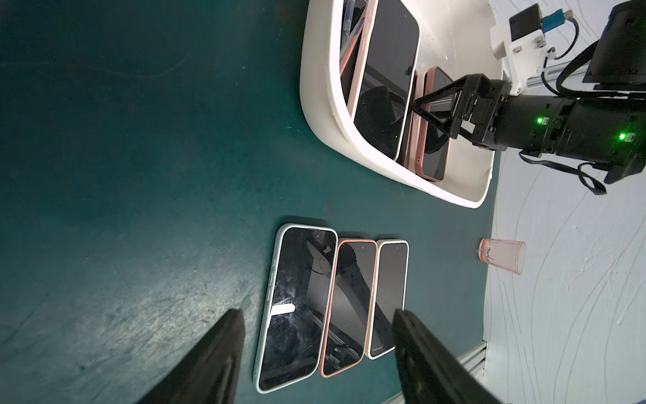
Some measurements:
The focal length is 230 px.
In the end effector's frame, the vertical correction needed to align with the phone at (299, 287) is 9.0 centimetres down.
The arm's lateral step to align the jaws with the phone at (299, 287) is 2.0 centimetres left.
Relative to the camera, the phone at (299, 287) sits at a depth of 22.6 centimetres.
